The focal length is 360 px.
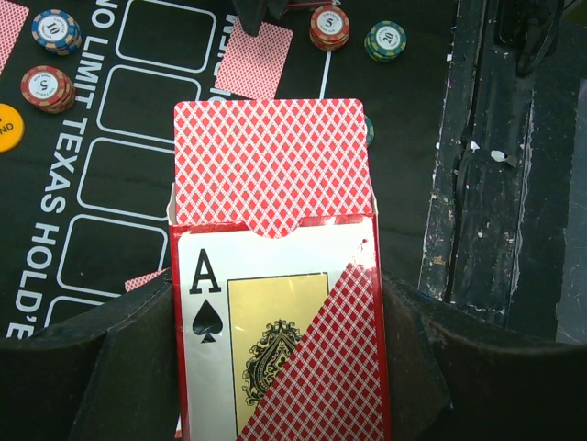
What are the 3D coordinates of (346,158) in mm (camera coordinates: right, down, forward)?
(19, -21, 116)

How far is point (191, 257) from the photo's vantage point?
4.18 inches

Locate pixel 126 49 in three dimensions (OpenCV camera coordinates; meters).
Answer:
(-0.166, -0.180, 0.368)

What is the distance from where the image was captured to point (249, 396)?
0.262ft

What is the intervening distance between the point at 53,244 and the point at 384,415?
15.23 inches

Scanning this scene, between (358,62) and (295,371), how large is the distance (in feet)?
1.201

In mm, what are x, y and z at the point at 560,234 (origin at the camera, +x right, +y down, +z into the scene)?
(299, 12, 387)

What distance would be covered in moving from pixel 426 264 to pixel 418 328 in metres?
0.318

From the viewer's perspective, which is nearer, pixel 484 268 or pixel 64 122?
pixel 64 122

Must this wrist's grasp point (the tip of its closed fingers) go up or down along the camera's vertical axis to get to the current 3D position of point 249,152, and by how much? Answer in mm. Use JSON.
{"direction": "up", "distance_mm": 40}

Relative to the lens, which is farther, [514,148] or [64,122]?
[514,148]

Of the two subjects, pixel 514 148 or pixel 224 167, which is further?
pixel 514 148

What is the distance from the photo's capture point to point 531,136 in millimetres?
398

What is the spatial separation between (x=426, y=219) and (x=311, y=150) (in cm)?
29.5

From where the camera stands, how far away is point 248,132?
0.114 m

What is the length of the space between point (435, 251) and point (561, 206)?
0.154 metres

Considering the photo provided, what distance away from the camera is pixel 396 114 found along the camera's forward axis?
386mm

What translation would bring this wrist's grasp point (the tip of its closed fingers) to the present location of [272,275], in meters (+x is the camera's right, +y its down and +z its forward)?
(-0.002, -0.003, -0.042)

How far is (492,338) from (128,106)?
1.251 ft

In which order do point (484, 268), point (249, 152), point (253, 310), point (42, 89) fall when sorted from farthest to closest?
point (484, 268) > point (42, 89) > point (249, 152) > point (253, 310)

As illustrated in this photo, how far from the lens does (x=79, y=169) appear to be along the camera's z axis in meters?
0.350

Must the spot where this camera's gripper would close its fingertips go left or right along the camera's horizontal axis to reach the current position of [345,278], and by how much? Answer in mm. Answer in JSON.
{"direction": "right", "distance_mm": 20}

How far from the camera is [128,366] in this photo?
0.105 feet

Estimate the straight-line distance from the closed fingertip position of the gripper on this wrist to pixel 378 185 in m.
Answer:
0.253

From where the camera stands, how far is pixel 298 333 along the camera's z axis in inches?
4.20

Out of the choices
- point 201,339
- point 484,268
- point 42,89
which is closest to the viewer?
point 201,339

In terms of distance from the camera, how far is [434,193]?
383 mm
